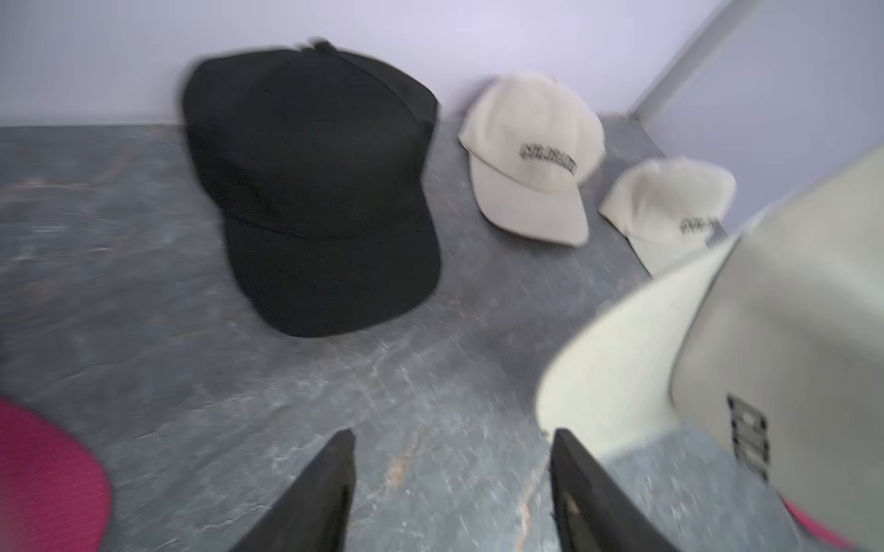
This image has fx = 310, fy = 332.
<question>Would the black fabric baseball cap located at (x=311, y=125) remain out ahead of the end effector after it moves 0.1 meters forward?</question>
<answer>Yes.</answer>
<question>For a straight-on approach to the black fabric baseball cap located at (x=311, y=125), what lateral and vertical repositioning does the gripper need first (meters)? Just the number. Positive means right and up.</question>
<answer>[-0.100, 0.075]</answer>
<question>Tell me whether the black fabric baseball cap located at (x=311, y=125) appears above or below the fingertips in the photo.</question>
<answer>Above.</answer>
